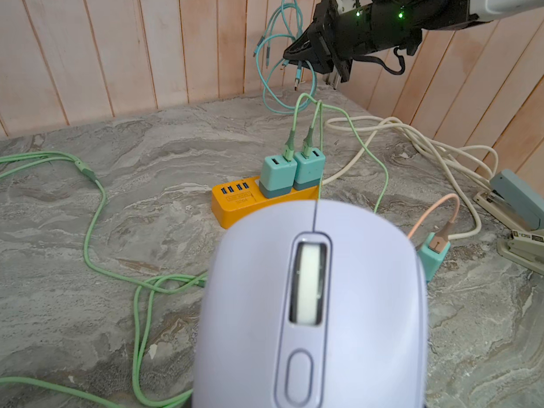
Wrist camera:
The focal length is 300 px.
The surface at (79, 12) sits 457 mm from the camera.
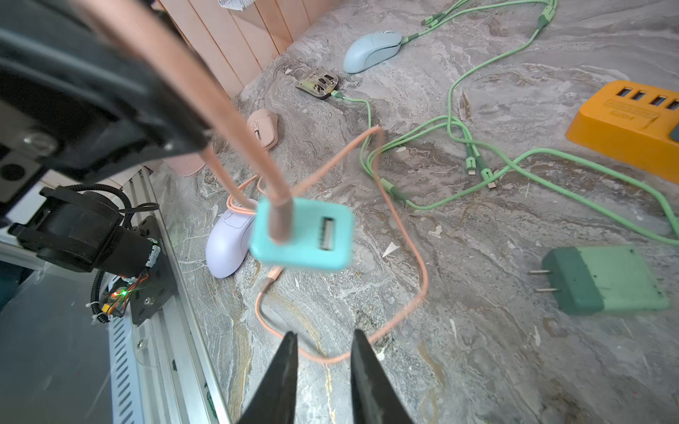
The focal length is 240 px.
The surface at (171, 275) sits 359 mm from the camera.
